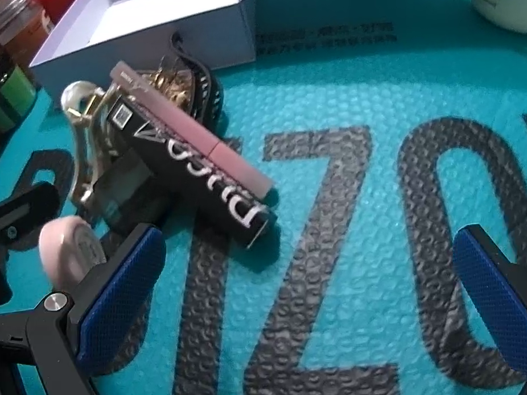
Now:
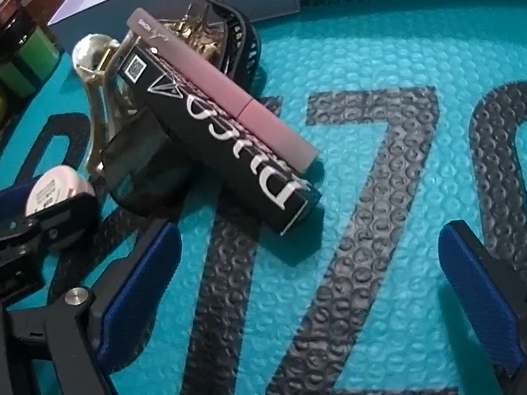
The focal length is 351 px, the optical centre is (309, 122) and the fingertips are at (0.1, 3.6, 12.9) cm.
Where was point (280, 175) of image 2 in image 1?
[245, 202]
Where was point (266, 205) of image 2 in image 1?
[235, 226]
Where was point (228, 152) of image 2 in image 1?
[203, 185]
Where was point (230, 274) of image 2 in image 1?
[207, 283]
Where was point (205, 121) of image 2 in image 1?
[184, 161]
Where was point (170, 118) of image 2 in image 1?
[153, 158]
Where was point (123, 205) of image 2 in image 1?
[112, 230]
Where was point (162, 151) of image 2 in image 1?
[145, 185]
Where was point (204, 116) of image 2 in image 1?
[182, 157]
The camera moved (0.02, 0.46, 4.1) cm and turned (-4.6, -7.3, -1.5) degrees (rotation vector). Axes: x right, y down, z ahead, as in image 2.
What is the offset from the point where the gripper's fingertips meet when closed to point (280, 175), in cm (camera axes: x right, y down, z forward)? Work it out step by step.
Same point in image 1: (245, 202)
Lens distortion: small
Without the rotation = (245, 202) rotated by (4.6, 7.3, 1.5) degrees = (289, 171)
Parallax in x = 289 − 280 = 9 px, too small to triangulate
Estimated depth ≈ 13.2 cm
Right of the camera = (x − centre x) × depth ÷ focal length = (280 − 309) × 13.2 ÷ 351 = -1.1 cm
Down from the camera = (y − centre y) × depth ÷ focal length = (175 − 122) × 13.2 ÷ 351 = 2.0 cm
Offset = (right, down, depth) − fingertips = (-1.1, 2.0, 13.2) − (0.1, 3.6, 12.9) = (-1.2, -1.6, 0.3) cm
Is that point where the fingertips would close? maybe
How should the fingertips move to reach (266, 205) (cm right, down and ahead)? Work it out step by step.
Same point in image 1: (235, 226)
Lens distortion: too large to triangulate
Estimated depth ≈ 13.1 cm
Right of the camera = (x − centre x) × depth ÷ focal length = (266 − 309) × 13.1 ÷ 351 = -1.6 cm
Down from the camera = (y − centre y) × depth ÷ focal length = (205 − 122) × 13.1 ÷ 351 = 3.1 cm
Offset = (right, down, depth) − fingertips = (-1.6, 3.1, 13.1) − (0.1, 3.6, 12.9) = (-1.7, -0.5, 0.2) cm
Is that point where the fingertips would close? yes
